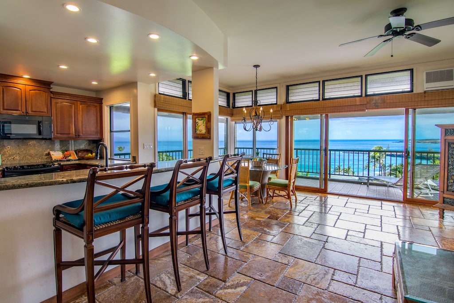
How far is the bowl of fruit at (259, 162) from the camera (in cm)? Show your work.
Edge pixels: (250, 162), (267, 162)
Real size ~ 32.8 cm
Size in the image = 267 - 250 = 17 px
Focal length ~ 230 px
Distance = focal length * real size / size in the image = 230 * 32.8 / 17 = 443.8 cm
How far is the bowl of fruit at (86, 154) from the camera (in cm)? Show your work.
Edge pixels: (76, 154), (94, 154)
Real size ~ 38.7 cm
Size in the image = 94 - 76 = 18 px
Distance = focal length * real size / size in the image = 230 * 38.7 / 18 = 494.5 cm
